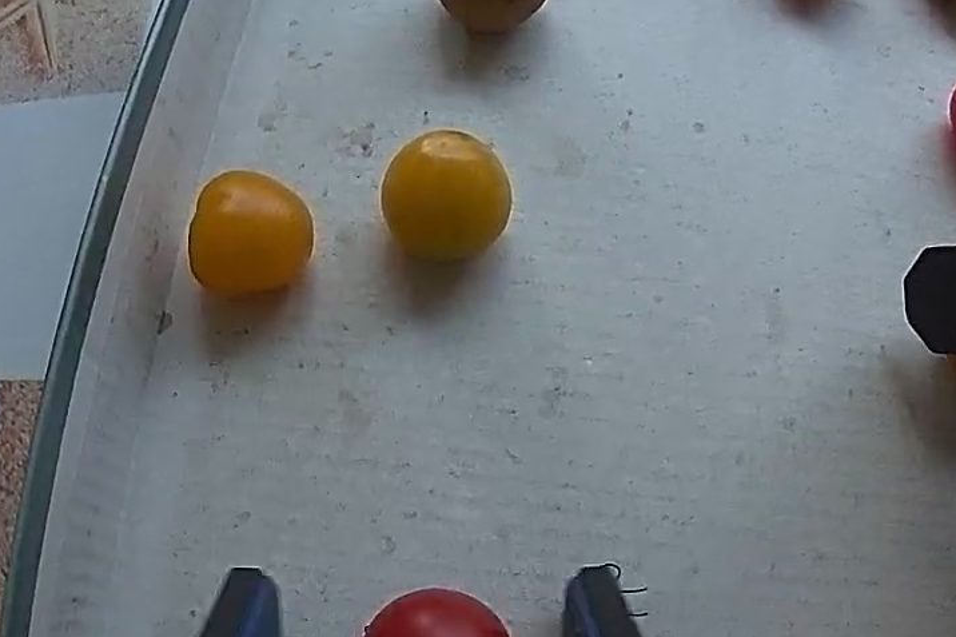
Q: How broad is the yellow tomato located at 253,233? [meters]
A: 0.021 m
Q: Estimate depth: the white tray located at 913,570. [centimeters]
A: 12.8 cm
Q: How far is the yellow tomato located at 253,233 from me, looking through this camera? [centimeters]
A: 13.1 cm
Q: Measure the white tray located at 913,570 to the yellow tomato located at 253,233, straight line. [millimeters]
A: 131 mm
